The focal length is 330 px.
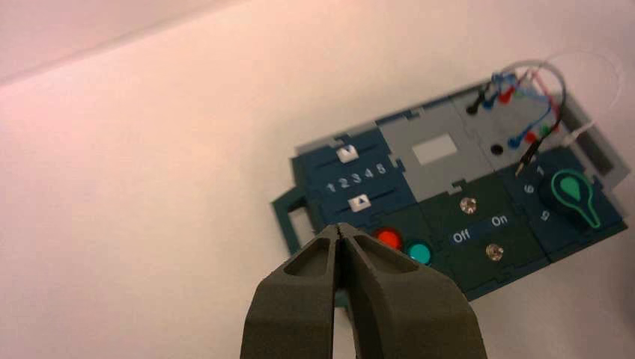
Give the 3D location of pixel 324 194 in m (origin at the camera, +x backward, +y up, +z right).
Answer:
(-0.346, -0.013, 0.008)

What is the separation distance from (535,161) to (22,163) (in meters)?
0.656

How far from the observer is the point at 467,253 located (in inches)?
12.90

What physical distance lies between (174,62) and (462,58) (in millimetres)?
448

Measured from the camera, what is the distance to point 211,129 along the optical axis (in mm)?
462

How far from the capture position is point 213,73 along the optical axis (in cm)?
49.3

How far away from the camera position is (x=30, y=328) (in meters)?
0.375

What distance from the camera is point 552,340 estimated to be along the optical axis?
373mm

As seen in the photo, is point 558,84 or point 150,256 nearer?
point 150,256

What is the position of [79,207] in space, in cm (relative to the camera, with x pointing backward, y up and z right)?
(-42.3, -3.3, -31.2)

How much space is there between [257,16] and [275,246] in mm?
378

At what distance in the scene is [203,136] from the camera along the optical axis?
45.8cm

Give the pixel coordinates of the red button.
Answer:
(386, 238)

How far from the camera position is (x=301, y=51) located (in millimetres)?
507

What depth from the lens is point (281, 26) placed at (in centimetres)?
52.3

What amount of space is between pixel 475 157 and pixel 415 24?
28.2 centimetres

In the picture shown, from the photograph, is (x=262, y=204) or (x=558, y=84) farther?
(x=558, y=84)

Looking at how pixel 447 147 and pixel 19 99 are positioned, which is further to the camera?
pixel 19 99
